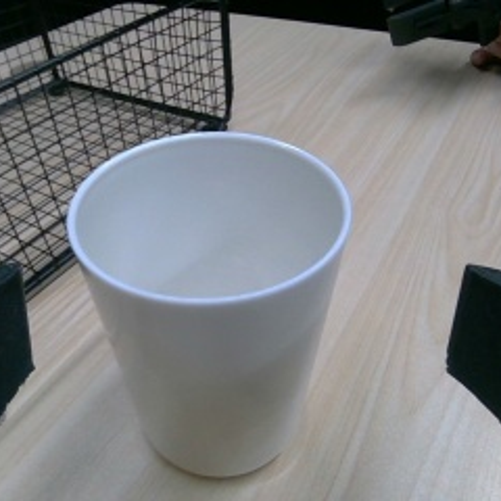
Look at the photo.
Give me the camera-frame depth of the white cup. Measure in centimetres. 16.2
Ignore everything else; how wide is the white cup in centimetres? 6.2
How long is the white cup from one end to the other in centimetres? 10.9
